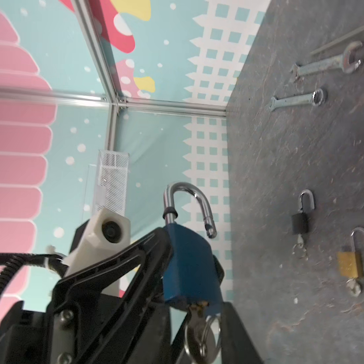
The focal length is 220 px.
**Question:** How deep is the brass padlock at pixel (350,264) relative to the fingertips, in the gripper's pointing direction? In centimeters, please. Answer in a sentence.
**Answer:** The fingertips would come level with the brass padlock at pixel (350,264) after a forward move of 11.8 cm.

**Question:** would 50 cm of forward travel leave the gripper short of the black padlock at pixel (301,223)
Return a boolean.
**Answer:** false

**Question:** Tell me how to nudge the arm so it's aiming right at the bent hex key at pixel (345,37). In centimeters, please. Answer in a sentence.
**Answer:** In the plane at right angles to the fingers, the tool must move to align with the bent hex key at pixel (345,37) by 18.1 cm to the right and 12.1 cm up.

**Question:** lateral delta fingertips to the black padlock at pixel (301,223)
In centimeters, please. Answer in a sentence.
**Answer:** The horizontal offset in the image from the tool tip to the black padlock at pixel (301,223) is 15.8 cm to the right.

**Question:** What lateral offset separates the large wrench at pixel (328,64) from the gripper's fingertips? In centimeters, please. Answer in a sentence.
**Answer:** The off-center distance of the large wrench at pixel (328,64) from the gripper centerline is 17.4 cm to the right.

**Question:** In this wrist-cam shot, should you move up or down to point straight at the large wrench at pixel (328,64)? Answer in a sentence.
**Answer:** For the fingers to point right at the large wrench at pixel (328,64), the wrist-cam view says move up.

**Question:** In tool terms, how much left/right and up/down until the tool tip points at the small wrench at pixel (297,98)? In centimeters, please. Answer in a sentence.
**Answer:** The lateral and vertical move bringing the gripper in line with the small wrench at pixel (297,98) is 16.3 cm to the right and 5.1 cm up.

